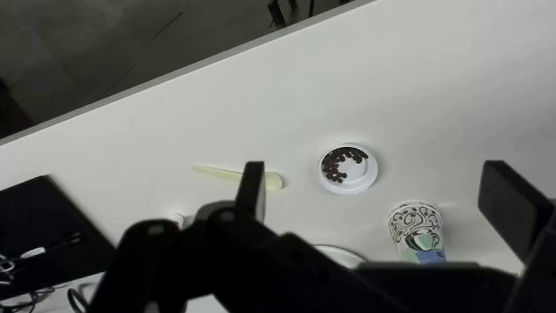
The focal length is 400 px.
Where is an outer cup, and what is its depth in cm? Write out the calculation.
Location: (413, 216)
Opposite edges: (390, 234), (441, 229)
Apparent size = sqrt((441 - 390)**2 + (234 - 229)**2) = 51 px
Actual size ~ 8.3 cm
Depth = focal length * actual size / apparent size = 400 * 8.3 / 51 = 65.1 cm
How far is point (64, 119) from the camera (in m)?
0.636
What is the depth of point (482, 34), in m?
0.512
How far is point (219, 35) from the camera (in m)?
1.880
